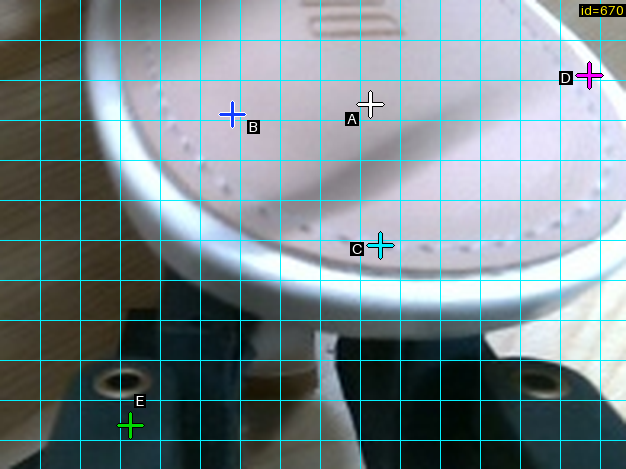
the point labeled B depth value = 78 mm.
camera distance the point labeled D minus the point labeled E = 26 mm.
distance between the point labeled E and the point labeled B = 35 mm.
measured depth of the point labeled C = 69 mm.
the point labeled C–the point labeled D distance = 40 mm.
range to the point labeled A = 81 mm.
